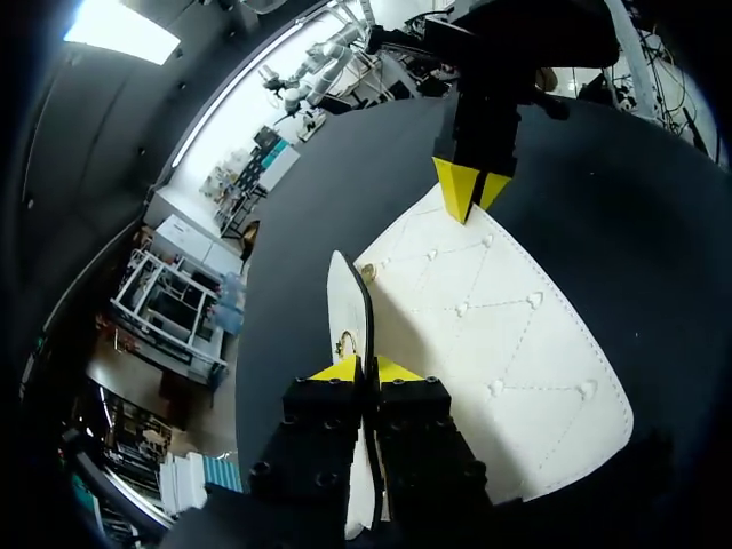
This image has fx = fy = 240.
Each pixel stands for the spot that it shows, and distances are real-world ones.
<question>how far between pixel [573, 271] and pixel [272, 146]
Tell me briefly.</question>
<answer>They're about 529.8 centimeters apart.</answer>
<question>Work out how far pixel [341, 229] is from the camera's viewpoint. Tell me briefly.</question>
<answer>Estimated at 38.1 centimeters.</answer>
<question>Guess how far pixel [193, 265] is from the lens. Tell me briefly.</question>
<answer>It's about 349.6 centimeters away.</answer>
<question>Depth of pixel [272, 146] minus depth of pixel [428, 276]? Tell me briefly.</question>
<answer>410.8 centimeters farther.</answer>
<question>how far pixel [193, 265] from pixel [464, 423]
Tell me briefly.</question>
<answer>roughly 459.3 centimeters</answer>
